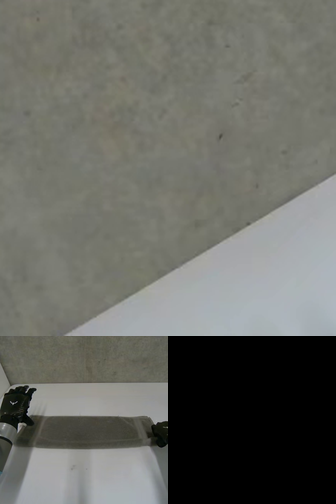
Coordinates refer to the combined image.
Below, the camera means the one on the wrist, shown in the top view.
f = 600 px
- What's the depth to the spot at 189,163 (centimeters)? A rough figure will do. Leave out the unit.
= 65
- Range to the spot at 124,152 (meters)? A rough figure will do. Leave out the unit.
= 0.65
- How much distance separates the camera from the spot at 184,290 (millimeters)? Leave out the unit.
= 605
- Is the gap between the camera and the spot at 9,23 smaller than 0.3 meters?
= No.
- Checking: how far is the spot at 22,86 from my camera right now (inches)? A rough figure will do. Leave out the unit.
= 25
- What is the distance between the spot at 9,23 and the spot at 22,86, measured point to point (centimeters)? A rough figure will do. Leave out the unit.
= 6
